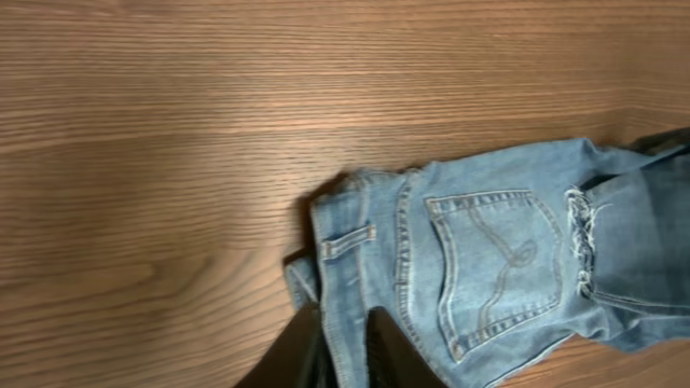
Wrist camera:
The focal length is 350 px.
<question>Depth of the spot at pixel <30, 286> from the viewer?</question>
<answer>It's about 22.5 cm away.</answer>
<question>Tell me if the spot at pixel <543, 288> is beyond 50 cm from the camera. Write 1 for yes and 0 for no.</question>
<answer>0</answer>
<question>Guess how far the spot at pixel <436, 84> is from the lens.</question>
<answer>Close to 30.9 cm.</answer>
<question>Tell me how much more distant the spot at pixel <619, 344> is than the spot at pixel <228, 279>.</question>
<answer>Depth difference is 10.2 cm.</answer>
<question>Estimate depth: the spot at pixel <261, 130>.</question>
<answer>Roughly 26.5 cm from the viewpoint.</answer>
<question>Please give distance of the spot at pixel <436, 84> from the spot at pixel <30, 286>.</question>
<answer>Best guess: 33.5 cm.</answer>
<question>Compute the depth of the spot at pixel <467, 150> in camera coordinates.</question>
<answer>The camera is 32.2 cm from the spot at pixel <467, 150>.</answer>
